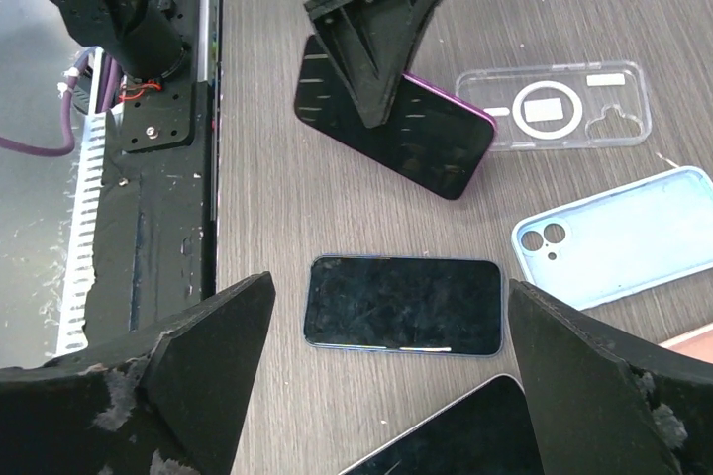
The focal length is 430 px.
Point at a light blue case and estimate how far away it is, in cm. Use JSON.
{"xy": [652, 232], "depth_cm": 31.3}
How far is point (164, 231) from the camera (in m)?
0.372
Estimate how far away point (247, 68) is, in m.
0.418
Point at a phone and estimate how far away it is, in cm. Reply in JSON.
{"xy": [389, 304], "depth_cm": 31.8}
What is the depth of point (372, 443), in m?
0.299
